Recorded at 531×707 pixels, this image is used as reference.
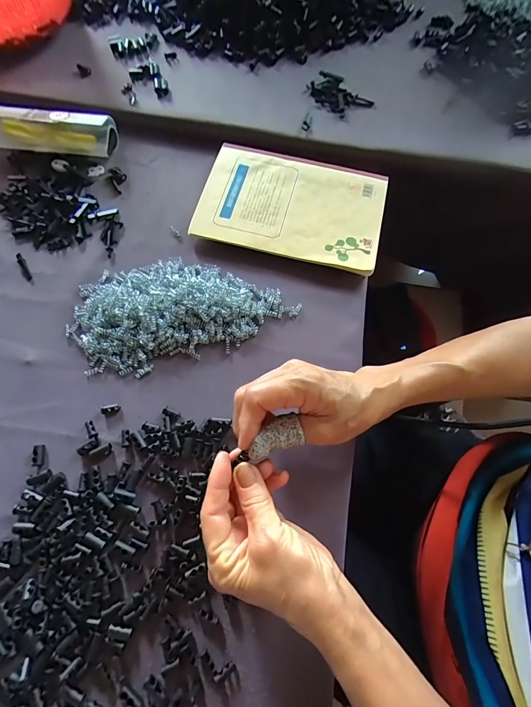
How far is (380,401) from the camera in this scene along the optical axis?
0.25m

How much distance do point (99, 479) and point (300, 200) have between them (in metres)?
0.35

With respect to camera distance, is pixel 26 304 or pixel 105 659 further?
pixel 26 304

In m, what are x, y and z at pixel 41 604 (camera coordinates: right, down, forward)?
(-0.173, 0.194, 0.259)

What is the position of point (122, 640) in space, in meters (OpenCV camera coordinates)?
(-0.108, 0.218, 0.254)

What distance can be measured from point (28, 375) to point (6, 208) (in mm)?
218

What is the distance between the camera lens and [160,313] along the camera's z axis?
1.084 feet

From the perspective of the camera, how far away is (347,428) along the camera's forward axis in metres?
0.24

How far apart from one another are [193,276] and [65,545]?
26.8 cm

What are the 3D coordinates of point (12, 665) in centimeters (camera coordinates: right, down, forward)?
(-18.8, 23.2, 24.9)

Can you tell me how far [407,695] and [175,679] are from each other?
0.17 metres

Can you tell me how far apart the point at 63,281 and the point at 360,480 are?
17.90 inches

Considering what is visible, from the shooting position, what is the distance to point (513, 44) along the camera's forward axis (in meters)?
0.46

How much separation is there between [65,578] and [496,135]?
668mm

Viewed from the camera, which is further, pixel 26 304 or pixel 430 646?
pixel 26 304

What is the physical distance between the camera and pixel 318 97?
1.442 ft

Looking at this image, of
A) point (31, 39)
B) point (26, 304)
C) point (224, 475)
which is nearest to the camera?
point (224, 475)

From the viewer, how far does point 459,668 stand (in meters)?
0.27

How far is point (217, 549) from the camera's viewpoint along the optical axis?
0.711 ft

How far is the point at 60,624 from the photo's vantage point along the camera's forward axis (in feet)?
0.84

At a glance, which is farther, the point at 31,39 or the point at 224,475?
the point at 31,39

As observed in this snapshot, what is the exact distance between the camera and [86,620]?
25.7 centimetres

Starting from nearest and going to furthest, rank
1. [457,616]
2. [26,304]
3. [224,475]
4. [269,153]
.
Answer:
[224,475]
[457,616]
[26,304]
[269,153]
